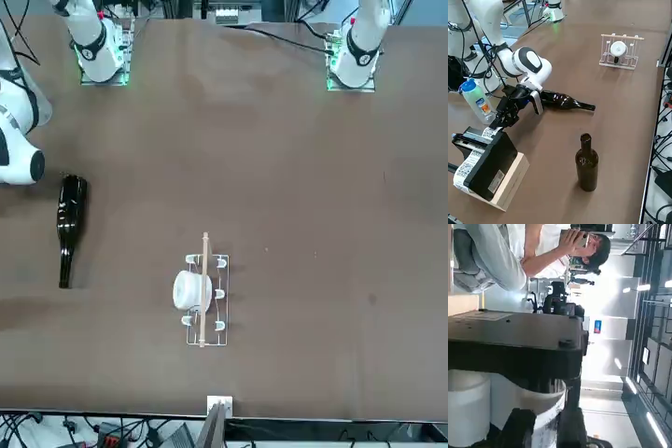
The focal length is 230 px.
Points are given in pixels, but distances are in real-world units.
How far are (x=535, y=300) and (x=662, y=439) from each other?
3.617 metres

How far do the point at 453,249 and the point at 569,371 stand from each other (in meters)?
0.400

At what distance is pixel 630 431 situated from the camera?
6222 millimetres

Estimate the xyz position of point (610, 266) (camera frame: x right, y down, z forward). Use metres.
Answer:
(1.405, -1.937, 6.534)

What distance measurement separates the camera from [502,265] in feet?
3.032

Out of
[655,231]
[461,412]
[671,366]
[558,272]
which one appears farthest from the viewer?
[655,231]

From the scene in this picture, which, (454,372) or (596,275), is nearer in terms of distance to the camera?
(454,372)

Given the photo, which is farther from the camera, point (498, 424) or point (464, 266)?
point (464, 266)

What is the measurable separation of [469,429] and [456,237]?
1.090 meters

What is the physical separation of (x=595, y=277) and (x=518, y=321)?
6.531m

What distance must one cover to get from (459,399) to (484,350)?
1.94 inches

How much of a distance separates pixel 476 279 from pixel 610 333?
579.6 cm

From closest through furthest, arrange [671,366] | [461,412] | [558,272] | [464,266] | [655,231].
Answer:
[461,412] < [464,266] < [558,272] < [671,366] < [655,231]

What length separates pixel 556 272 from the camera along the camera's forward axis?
1.504m

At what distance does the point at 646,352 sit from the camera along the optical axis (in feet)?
22.216

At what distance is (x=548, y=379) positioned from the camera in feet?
0.556

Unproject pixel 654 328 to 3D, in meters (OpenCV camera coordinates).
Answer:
(2.720, -0.204, 6.628)

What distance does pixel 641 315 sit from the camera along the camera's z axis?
6.620m

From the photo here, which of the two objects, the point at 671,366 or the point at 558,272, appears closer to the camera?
the point at 558,272

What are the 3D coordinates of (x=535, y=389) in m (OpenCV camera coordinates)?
(-0.018, 0.041, 0.176)

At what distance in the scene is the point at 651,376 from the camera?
6.559 meters

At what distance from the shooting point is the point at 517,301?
3.690 metres

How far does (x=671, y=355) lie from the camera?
5.534 meters
